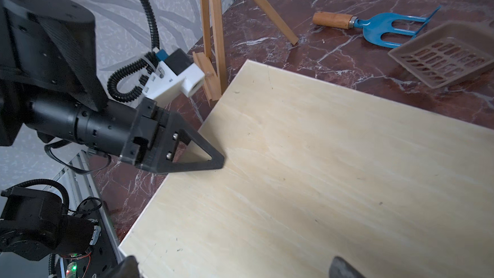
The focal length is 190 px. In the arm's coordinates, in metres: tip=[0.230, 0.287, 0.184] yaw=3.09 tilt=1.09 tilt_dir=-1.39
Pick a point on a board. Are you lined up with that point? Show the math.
Board: pixel (354, 176)
Where the gripper would land, going straight down: (281, 277)
Offset right in the image ≈ 0.088 m
Offset up in the image ≈ 0.087 m
Image right, in the arm's axes = (cos(yaw), sin(yaw)) = (cos(3.09), sin(3.09)) = (-0.999, 0.052)
Image up, in the arm's axes = (-sin(yaw), cos(yaw)) = (-0.052, -0.999)
Move = offset right · image right + offset up · image up = 0.088 · (-0.999, 0.052) + 0.087 · (-0.052, -0.999) = (-0.092, -0.082) m
Target = tip + move = (0.230, 0.287) + (-0.092, -0.082) = (0.138, 0.205) m
Length of the move = √((-0.092)² + (-0.082)²) = 0.123 m
Lined up (within 0.02 m)? 0.123 ≥ 0.02, so no
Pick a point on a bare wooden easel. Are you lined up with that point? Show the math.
Bare wooden easel: pixel (214, 86)
Where the gripper would land, going straight down: (281, 277)
Offset right in the image ≈ -0.095 m
Offset up in the image ≈ 0.311 m
Image right, in the arm's axes = (cos(yaw), sin(yaw)) = (cos(3.09), sin(3.09)) = (-0.999, 0.052)
Image up, in the arm's axes = (-sin(yaw), cos(yaw)) = (-0.052, -0.999)
Move = offset right · image right + offset up · image up = -0.095 · (-0.999, 0.052) + 0.311 · (-0.052, -0.999) = (0.079, -0.316) m
Target = tip + move = (0.230, 0.287) + (0.079, -0.316) = (0.309, -0.029) m
Length of the move = √(0.079² + (-0.316)²) = 0.326 m
Lined up (within 0.02 m)? 0.326 ≥ 0.02, so no
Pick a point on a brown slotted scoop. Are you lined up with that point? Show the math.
Brown slotted scoop: pixel (448, 55)
Where the gripper would land, going straight down: (281, 277)
Offset right in the image ≈ 0.262 m
Offset up in the image ≈ 0.257 m
Image right, in the arm's axes = (cos(yaw), sin(yaw)) = (cos(3.09), sin(3.09)) = (-0.999, 0.052)
Image up, in the arm's axes = (-sin(yaw), cos(yaw)) = (-0.052, -0.999)
Move = offset right · image right + offset up · image up = 0.262 · (-0.999, 0.052) + 0.257 · (-0.052, -0.999) = (-0.275, -0.243) m
Target = tip + move = (0.230, 0.287) + (-0.275, -0.243) = (-0.045, 0.044) m
Length of the move = √((-0.275)² + (-0.243)²) = 0.367 m
Lined up (within 0.02 m)? 0.367 ≥ 0.02, so no
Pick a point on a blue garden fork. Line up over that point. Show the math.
Blue garden fork: pixel (376, 26)
Where the gripper would land, going straight down: (281, 277)
Offset right in the image ≈ 0.209 m
Offset up in the image ≈ 0.364 m
Image right, in the arm's axes = (cos(yaw), sin(yaw)) = (cos(3.09), sin(3.09)) = (-0.999, 0.052)
Image up, in the arm's axes = (-sin(yaw), cos(yaw)) = (-0.052, -0.999)
Move = offset right · image right + offset up · image up = 0.209 · (-0.999, 0.052) + 0.364 · (-0.052, -0.999) = (-0.228, -0.353) m
Target = tip + move = (0.230, 0.287) + (-0.228, -0.353) = (0.002, -0.066) m
Length of the move = √((-0.228)² + (-0.353)²) = 0.420 m
Already lined up (within 0.02 m)? 0.420 ≥ 0.02, so no
